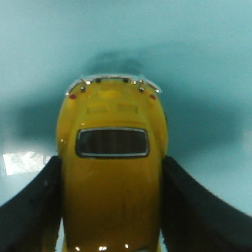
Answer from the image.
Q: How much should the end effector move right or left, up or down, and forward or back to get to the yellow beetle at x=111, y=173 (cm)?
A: About 0.0 centimeters to the right, 2.1 centimeters up and 2.0 centimeters back.
